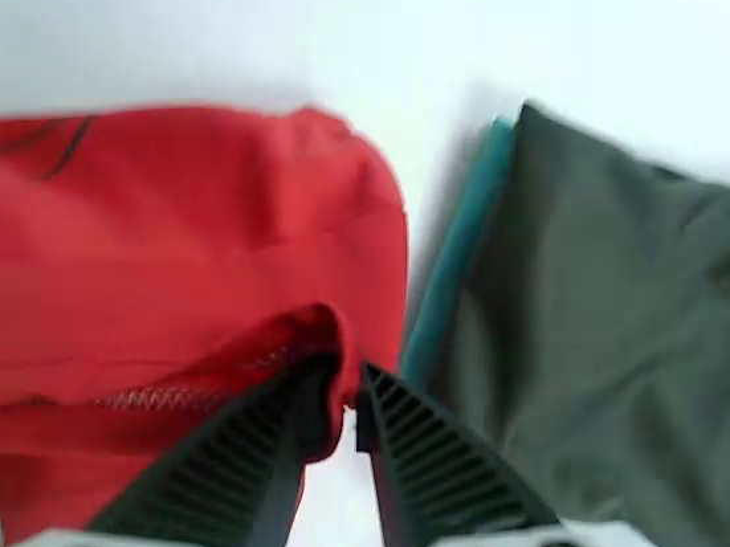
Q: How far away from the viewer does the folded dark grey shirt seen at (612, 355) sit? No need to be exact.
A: 220mm from the camera.
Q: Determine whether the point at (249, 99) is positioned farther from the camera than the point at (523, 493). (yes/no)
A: yes
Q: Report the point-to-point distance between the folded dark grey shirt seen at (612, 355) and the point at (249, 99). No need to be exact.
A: Around 176mm.
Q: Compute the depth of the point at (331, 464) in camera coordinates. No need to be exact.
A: Around 264mm.
